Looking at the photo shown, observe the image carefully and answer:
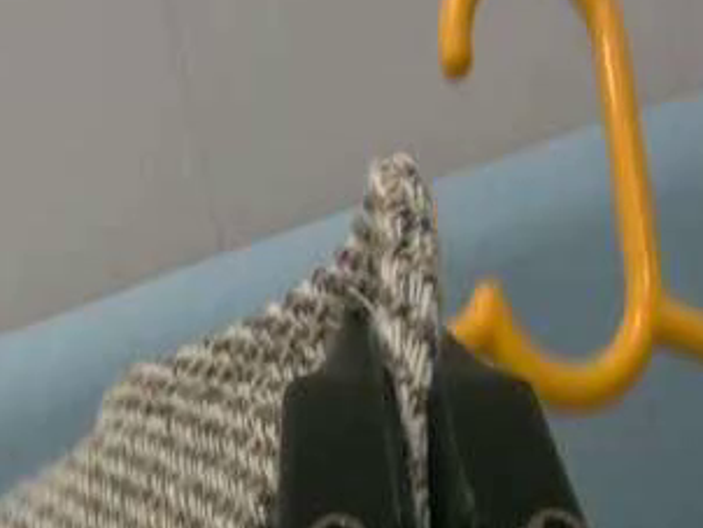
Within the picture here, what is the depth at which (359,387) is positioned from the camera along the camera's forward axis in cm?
11.7

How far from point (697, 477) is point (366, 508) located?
62.6 centimetres

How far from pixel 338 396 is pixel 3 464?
49.9cm

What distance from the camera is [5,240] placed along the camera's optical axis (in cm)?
64.4

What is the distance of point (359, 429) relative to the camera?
0.109m

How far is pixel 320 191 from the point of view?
706 mm

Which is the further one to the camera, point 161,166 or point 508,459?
point 161,166

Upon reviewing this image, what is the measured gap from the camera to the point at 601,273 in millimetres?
618

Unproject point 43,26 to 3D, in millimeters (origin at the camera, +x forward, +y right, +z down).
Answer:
(632, -257, -146)

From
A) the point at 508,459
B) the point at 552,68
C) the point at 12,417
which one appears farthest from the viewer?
the point at 552,68

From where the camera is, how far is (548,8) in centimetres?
73.0

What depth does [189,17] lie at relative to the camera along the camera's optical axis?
0.664m

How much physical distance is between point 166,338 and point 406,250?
45.8 cm

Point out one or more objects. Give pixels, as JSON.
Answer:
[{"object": "hanger hook", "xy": [627, 131]}, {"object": "knit", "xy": [259, 433]}]

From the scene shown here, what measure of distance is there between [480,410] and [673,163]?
1.896 ft

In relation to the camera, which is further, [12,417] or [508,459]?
[12,417]

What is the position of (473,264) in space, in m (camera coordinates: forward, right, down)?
(0.604, 0.095, 0.002)

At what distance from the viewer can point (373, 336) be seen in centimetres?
13.6
